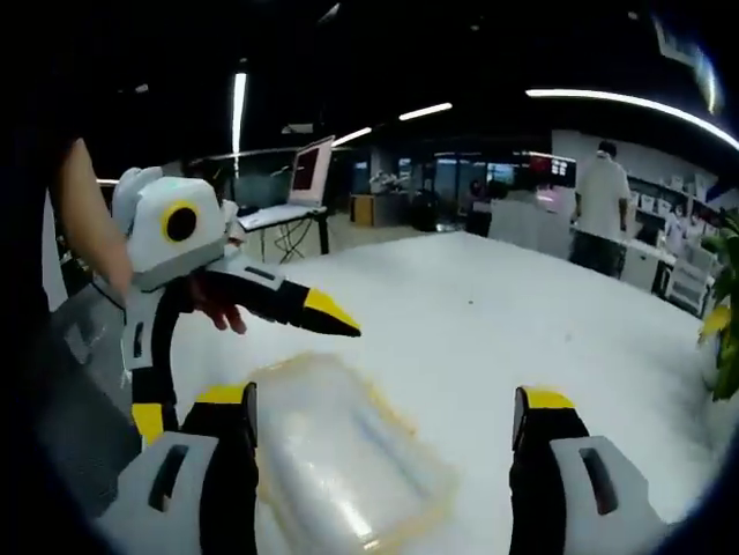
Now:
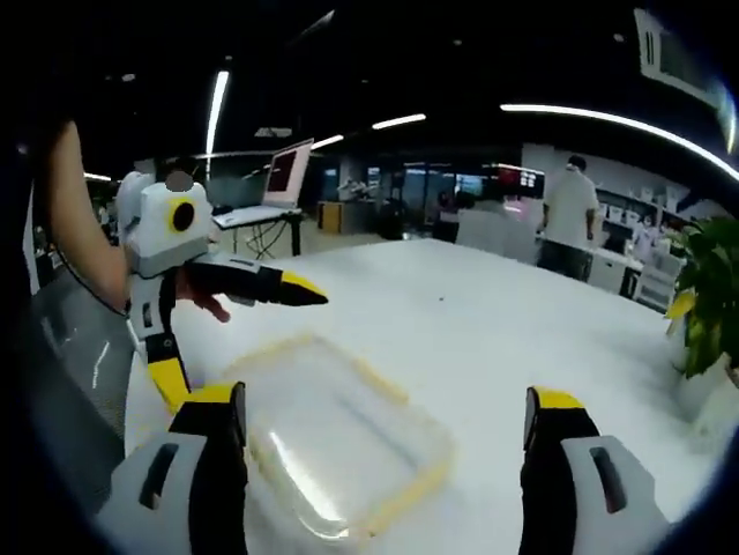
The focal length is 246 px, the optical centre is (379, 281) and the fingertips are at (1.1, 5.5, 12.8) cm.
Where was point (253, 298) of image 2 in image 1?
[271, 317]
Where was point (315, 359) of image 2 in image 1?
[332, 375]
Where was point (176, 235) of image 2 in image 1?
[173, 246]
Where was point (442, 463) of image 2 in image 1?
[450, 493]
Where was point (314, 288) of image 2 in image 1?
[340, 314]
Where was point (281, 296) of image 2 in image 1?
[303, 319]
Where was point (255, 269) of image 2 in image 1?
[275, 285]
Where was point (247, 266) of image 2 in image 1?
[266, 279]
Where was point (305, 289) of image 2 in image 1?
[330, 317]
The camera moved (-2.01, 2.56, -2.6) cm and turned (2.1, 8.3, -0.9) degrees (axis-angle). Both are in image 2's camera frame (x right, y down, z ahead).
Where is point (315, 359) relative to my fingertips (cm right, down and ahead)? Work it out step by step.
In image 1: (332, 375)
Lens distortion: too large to triangulate
Depth ≈ 30.6 cm
Right of the camera ≈ -8.4 cm
Down from the camera ≈ 10.2 cm
Offset = (right, down, depth) − fingertips = (-8.4, 10.2, 30.6) − (1.1, 5.5, 12.8) = (-9.5, 4.7, 17.8) cm
Is that point where the fingertips would close? no
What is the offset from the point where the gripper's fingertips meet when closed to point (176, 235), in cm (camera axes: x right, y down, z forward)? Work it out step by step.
In image 1: (173, 246)
Lens distortion: too large to triangulate
Depth ≈ 13.7 cm
Right of the camera ≈ -15.5 cm
Down from the camera ≈ -3.5 cm
Offset = (right, down, depth) − fingertips = (-15.5, -3.5, 13.7) − (1.1, 5.5, 12.8) = (-16.6, -9.0, 0.9) cm
Is that point where the fingertips would close? no
